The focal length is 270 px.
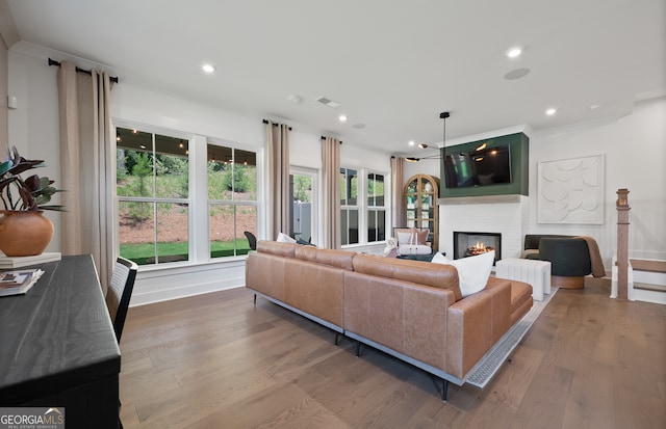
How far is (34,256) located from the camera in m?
1.62

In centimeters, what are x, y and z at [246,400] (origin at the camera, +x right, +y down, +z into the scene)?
(-54, 116, 169)

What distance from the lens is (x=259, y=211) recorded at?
4.66 metres

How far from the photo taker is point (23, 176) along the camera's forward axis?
112 inches

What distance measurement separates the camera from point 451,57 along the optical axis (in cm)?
289

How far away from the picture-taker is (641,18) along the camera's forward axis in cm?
229

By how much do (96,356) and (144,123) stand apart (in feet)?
12.8

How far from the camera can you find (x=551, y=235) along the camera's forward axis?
5.16m

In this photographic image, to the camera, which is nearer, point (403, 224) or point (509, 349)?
point (509, 349)

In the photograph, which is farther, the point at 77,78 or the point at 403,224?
the point at 403,224

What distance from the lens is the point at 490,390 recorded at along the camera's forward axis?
1.79 m

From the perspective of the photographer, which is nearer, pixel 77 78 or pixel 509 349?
pixel 509 349

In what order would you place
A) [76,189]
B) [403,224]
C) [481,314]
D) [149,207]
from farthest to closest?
[403,224] > [149,207] > [76,189] > [481,314]

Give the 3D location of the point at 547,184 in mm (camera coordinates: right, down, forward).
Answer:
(4162, -585, 5270)

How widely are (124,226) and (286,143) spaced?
268cm

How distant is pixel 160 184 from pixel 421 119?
4298 millimetres

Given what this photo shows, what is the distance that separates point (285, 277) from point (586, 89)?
456 cm

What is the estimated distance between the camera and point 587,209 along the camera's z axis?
4.85 m

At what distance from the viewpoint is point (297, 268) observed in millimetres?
2744

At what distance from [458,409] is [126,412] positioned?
1935 millimetres

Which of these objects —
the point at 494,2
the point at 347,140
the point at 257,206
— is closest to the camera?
the point at 494,2

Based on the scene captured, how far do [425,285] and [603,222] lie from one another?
499 centimetres

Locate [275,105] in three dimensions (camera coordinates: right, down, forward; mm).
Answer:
(-888, -1680, 4184)
